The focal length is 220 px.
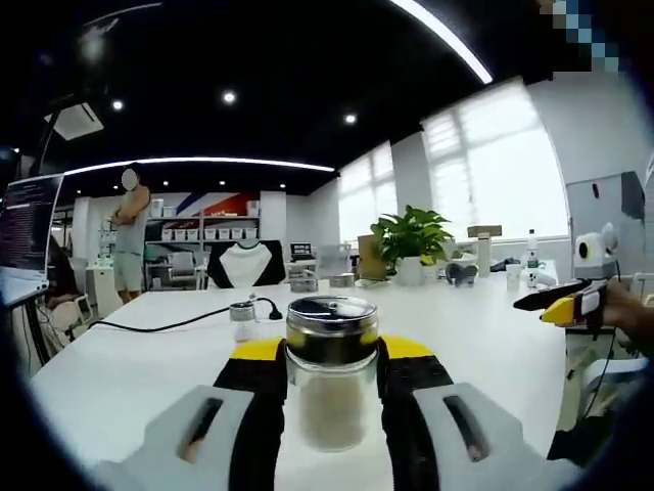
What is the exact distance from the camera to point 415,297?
0.71 meters

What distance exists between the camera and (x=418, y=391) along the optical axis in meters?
0.05

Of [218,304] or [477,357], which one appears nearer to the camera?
[477,357]

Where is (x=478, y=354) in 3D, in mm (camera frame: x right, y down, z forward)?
(234, 177, 252)

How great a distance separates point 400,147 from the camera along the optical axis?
9.921 feet

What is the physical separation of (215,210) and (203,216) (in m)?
0.43

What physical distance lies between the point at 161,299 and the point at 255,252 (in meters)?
0.65

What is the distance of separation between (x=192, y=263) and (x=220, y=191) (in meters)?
2.05

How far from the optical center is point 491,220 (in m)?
1.90

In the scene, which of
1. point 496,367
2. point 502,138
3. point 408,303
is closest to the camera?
point 496,367

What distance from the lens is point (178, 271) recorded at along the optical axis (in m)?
3.55

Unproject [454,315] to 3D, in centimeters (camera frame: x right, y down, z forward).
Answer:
(30.5, 18.1, 45.9)

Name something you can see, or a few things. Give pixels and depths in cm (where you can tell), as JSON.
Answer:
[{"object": "white counter", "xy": [153, 353]}, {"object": "seasoning bottle", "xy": [331, 370], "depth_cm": 8.2}, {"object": "small jar", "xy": [243, 319], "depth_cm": 31.5}, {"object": "potted plant", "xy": [410, 237], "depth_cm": 90.2}, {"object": "black cable", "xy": [164, 326]}]

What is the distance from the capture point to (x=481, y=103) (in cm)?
170.3

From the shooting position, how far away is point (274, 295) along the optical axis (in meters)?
0.87

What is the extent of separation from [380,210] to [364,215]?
0.45 meters

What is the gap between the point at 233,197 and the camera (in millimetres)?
5035
